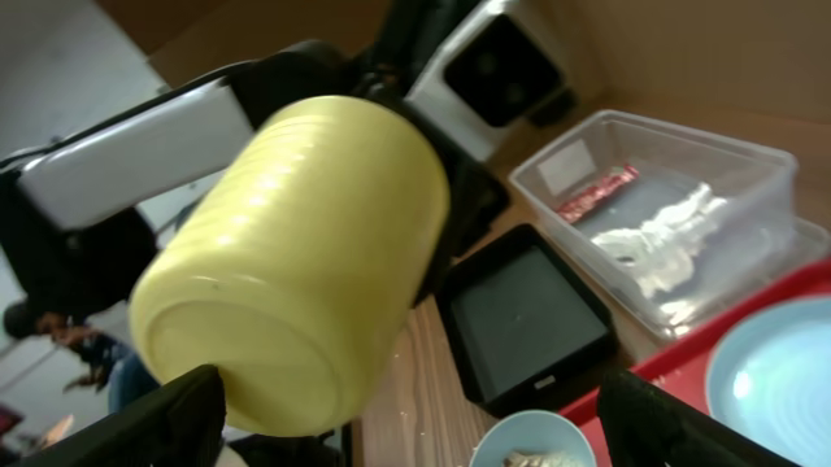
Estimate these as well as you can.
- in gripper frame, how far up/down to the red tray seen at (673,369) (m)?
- down 0.213 metres
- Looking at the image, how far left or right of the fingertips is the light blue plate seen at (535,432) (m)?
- right 0.118 metres
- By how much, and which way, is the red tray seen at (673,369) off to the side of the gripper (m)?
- right 0.248 metres
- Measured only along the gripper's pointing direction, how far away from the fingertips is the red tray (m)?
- 0.239 metres
